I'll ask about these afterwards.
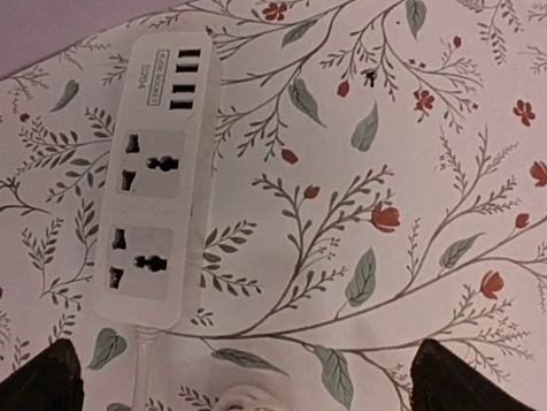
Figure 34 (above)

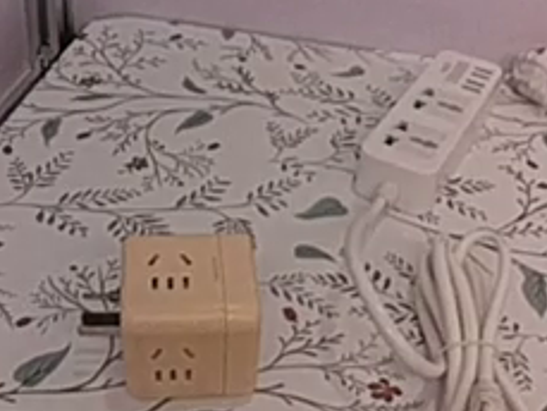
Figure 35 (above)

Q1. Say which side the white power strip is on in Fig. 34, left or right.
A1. left

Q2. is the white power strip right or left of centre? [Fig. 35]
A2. right

